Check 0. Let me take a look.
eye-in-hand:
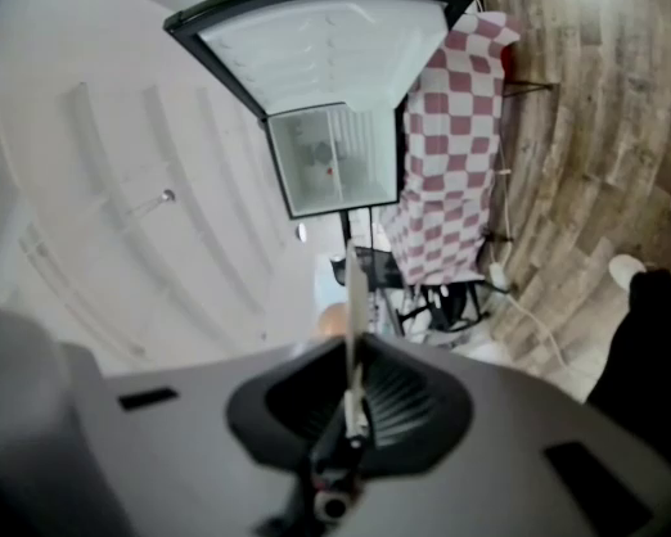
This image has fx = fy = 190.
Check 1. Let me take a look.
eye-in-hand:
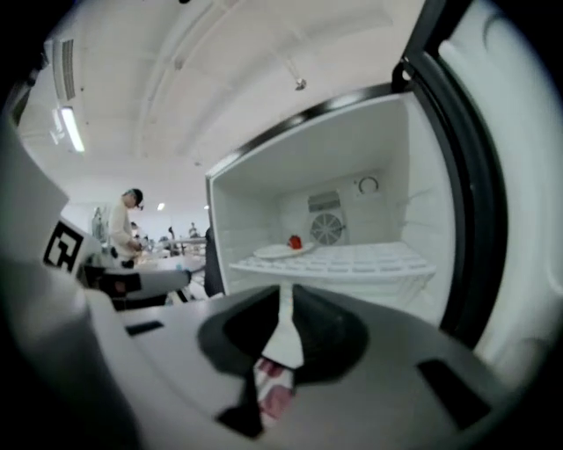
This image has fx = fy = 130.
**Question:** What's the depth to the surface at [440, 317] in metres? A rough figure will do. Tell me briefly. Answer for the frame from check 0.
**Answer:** Its depth is about 1.1m.

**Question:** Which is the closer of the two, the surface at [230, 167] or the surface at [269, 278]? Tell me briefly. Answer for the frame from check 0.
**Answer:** Looks like the surface at [230, 167].

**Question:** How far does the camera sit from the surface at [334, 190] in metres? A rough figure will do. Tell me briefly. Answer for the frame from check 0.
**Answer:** Roughly 0.8m from the viewpoint.

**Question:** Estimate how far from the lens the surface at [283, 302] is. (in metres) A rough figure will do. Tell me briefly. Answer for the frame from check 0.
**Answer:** Approximately 4.0m.

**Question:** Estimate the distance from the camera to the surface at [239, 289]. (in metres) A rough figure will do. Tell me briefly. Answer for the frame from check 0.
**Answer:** 3.8m from the camera.

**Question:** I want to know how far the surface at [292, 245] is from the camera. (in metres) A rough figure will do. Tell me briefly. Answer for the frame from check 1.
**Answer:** It's about 0.3m away.

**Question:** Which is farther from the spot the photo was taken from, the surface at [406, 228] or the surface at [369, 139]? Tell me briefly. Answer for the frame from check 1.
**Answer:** It would be the surface at [406, 228].

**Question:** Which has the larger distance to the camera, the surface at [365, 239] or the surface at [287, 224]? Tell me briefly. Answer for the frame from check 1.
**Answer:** It would be the surface at [287, 224].

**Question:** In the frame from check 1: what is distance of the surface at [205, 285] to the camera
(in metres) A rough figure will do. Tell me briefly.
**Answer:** I'd estimate 1.0m.

